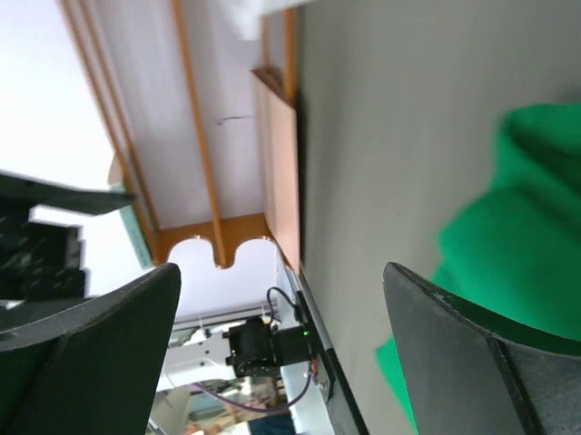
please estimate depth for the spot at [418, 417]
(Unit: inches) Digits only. 4.4
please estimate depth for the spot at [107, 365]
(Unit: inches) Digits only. 3.4
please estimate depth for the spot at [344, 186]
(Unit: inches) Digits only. 15.5
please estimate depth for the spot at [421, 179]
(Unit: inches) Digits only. 9.7
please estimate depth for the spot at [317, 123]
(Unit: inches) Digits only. 17.8
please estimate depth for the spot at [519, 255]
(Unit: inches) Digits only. 5.2
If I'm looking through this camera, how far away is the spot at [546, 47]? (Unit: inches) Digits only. 5.7
